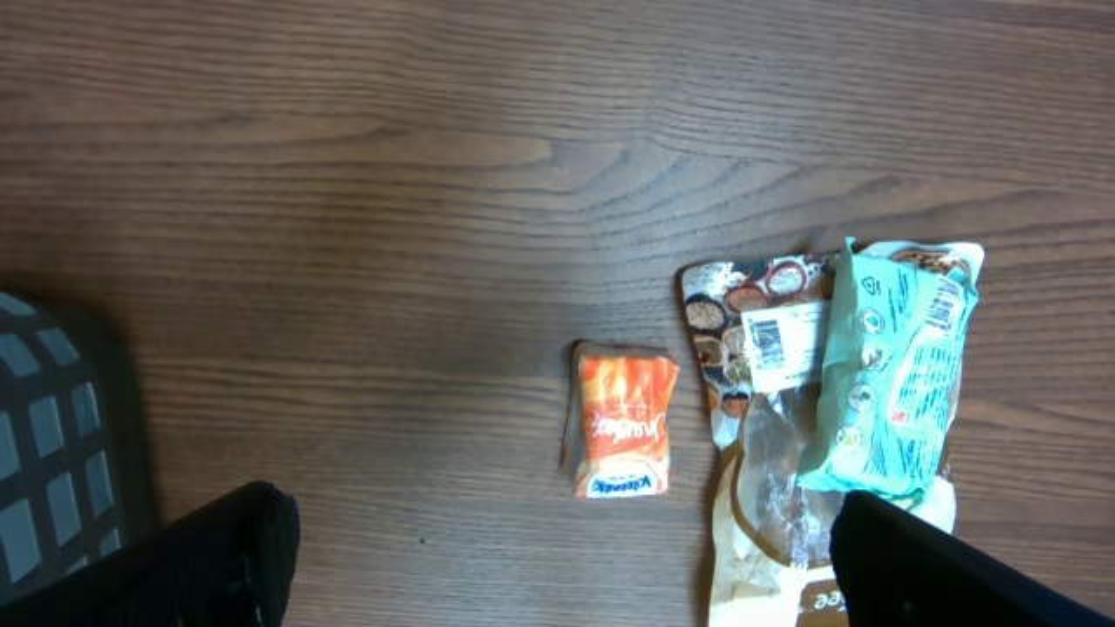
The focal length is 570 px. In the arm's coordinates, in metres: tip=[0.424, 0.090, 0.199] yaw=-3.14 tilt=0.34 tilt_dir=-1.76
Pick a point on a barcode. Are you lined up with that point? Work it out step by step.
Barcode: at (946, 298)
Going straight down, the gripper lands at: (530, 332)
Error right in the picture ~ 0.199 m
Error up in the picture ~ 0.023 m
Picture right, in the arm's axes = (cos(yaw), sin(yaw)) = (cos(-3.14), sin(-3.14)) = (-1.000, -0.002)
Picture up, in the arm's axes = (-sin(yaw), cos(yaw)) = (0.002, -1.000)
Move = error right * picture right + error up * picture up = 0.199 * (-1.000, -0.002) + 0.023 * (0.002, -1.000) = (-0.199, -0.023) m
Goal = tip + move = (0.424, 0.090) + (-0.199, -0.023) = (0.225, 0.067) m
Length of the move = sqrt((-0.199)**2 + (-0.023)**2) = 0.200 m
Lined up (within 0.02 m)? 0.200 >= 0.02, so no
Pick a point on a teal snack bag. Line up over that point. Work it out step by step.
Teal snack bag: at (903, 295)
Going straight down, the gripper lands at: (530, 332)
Error right in the picture ~ 0.173 m
Error up in the picture ~ 0.025 m
Picture right, in the arm's axes = (cos(yaw), sin(yaw)) = (cos(-3.14), sin(-3.14)) = (-1.000, -0.002)
Picture up, in the arm's axes = (-sin(yaw), cos(yaw)) = (0.002, -1.000)
Move = error right * picture right + error up * picture up = 0.173 * (-1.000, -0.002) + 0.025 * (0.002, -1.000) = (-0.173, -0.025) m
Goal = tip + move = (0.424, 0.090) + (-0.173, -0.025) = (0.251, 0.065) m
Length of the move = sqrt((-0.173)**2 + (-0.025)**2) = 0.175 m
Lined up before the move (within 0.02 m)? 0.175 >= 0.02, so no
